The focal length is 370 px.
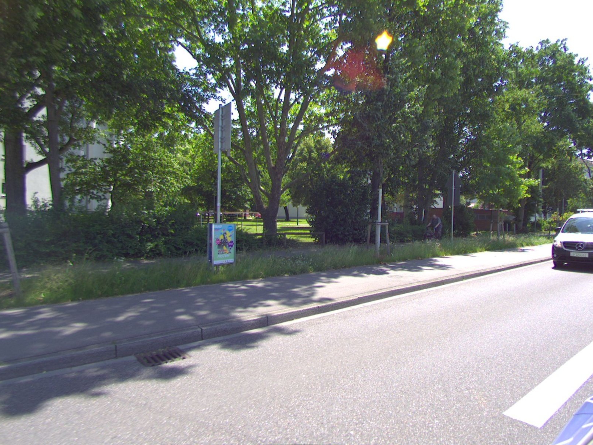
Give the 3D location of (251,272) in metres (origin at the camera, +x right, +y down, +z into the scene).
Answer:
(-1.01, 1.10, 8.37)

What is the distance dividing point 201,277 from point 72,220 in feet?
19.9

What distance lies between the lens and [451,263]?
1098 centimetres

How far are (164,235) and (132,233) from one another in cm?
104

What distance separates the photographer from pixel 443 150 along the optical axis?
22446 mm

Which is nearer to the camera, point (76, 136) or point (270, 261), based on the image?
point (270, 261)

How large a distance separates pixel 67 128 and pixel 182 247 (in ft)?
53.4

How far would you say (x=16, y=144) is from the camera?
21.5 m

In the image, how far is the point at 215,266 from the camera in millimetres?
8691

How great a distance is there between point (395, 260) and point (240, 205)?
38.8 m

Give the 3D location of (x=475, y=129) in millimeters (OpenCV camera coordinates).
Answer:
(10940, -5454, 22268)

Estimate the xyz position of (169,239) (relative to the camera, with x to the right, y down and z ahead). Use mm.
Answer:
(-3966, 494, 11571)

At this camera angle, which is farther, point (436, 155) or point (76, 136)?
point (76, 136)

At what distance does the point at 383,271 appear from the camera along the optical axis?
939 centimetres

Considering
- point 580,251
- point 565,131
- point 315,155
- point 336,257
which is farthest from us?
point 315,155

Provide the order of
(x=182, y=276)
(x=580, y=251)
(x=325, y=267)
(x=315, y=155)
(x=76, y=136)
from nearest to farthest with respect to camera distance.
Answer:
(x=182, y=276) → (x=325, y=267) → (x=580, y=251) → (x=76, y=136) → (x=315, y=155)

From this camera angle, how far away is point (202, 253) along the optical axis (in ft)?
29.6

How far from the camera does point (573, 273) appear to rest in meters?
10.4

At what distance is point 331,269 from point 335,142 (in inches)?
358

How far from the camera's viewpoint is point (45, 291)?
6072 millimetres

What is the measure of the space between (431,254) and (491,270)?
2.84 meters

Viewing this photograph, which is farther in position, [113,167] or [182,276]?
[113,167]

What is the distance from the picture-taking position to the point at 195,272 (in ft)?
25.2
